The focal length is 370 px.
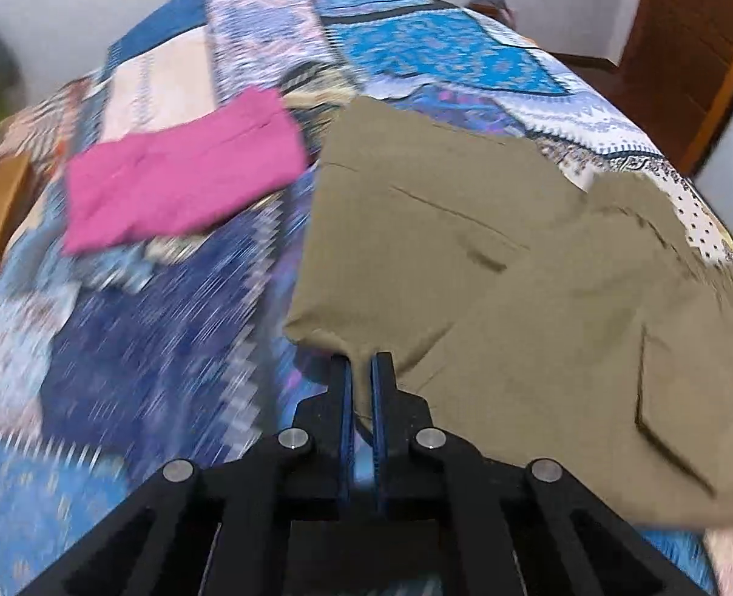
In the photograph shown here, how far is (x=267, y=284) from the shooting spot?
185 millimetres

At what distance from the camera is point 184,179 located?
31.8 cm

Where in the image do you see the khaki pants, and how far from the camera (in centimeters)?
[542, 306], 14.1 centimeters

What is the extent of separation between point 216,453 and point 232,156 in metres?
0.280

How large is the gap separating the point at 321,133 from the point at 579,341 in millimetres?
276

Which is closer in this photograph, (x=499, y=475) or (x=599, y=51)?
(x=499, y=475)

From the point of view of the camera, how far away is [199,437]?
14.7cm

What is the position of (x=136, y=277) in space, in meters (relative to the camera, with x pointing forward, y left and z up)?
(0.265, 0.190, 0.014)

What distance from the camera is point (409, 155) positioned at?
18.6cm

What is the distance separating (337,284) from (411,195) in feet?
0.193

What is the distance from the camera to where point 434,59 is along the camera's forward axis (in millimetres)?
368

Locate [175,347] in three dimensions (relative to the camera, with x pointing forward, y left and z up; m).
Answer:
(0.181, 0.103, -0.028)

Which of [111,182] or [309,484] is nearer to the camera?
[309,484]

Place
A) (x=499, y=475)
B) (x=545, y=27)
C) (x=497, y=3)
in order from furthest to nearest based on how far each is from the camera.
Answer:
(x=545, y=27), (x=497, y=3), (x=499, y=475)

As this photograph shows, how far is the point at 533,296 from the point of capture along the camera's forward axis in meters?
0.143

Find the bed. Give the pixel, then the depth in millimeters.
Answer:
(130, 366), 204 millimeters

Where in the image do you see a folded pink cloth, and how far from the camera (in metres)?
[178,178], 0.319 metres

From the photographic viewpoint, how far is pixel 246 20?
416mm

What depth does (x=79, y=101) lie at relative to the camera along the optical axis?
554 millimetres

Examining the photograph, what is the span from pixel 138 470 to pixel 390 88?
329 millimetres
